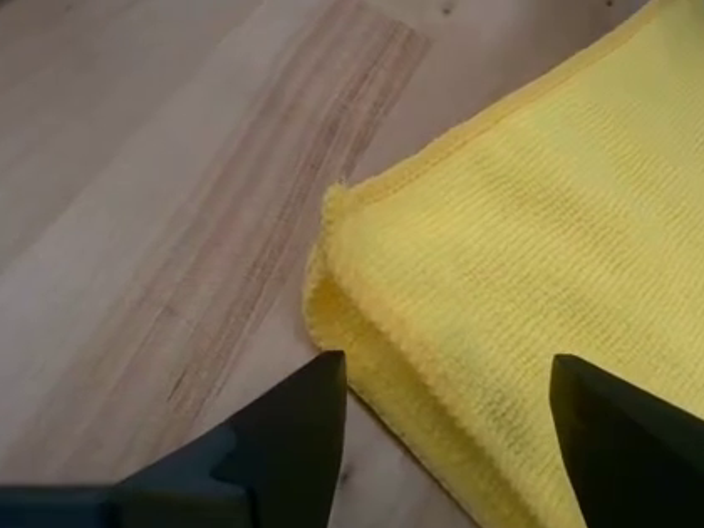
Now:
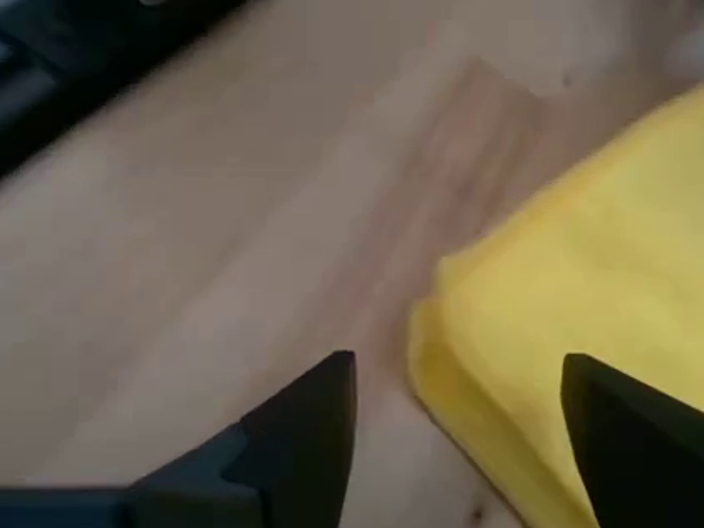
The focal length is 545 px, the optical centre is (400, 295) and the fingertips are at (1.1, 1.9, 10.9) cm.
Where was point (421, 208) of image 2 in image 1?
[284, 144]
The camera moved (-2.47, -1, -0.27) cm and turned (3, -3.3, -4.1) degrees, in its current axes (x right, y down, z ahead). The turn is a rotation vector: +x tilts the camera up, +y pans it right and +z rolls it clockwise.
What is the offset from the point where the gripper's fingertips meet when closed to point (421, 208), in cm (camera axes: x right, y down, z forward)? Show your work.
Same point in image 1: (284, 144)
Lens distortion: small
Corrected for the turn = (284, 144) rotated by (-3, 3.3, 4.1) degrees = (328, 169)
Parallax in x = 328 − 421 = -93 px
Pixels from centre = 328 − 400 = -72 px
Depth = (focal length × move right − pixels from centre × move ahead) ÷ parallax = (545 × (-2.47) − (-72) × (-0.27)) ÷ (-93) = (-1346.15 − 19.44) ÷ (-93) = -1365.59 ÷ (-93) = 14.7 cm
Right of the camera = (x − centre x) × depth ÷ focal length = (421 − 400) × 14.7 ÷ 545 = 0.6 cm
Down from the camera = (y − centre y) × depth ÷ focal length = (208 − 295) × 14.7 ÷ 545 = -2.3 cm
Offset = (right, down, depth) − fingertips = (0.6, -2.3, 14.7) − (1.1, 1.9, 10.9) = (-0.5, -4.2, 3.8) cm
Would closing now pinch that exact spot? no
